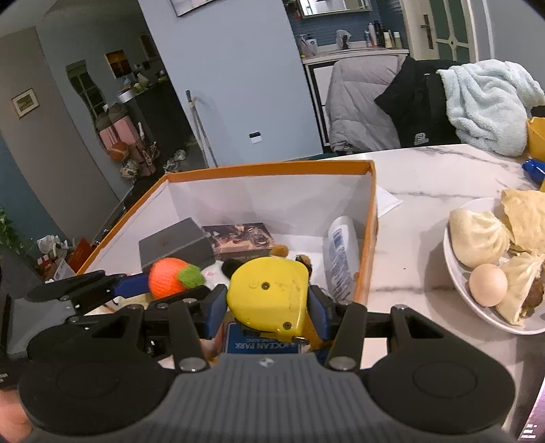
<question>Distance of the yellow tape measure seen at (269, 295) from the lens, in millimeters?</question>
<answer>Approx. 119 mm</answer>
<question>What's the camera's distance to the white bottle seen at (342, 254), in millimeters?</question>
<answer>Approx. 258 mm</answer>
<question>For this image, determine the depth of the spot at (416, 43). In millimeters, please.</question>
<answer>Approx. 1136 mm</answer>
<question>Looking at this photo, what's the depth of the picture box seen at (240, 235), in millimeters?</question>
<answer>Approx. 330 mm</answer>
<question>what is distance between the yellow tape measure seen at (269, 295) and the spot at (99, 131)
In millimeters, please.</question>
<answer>Approx. 2961 mm</answer>
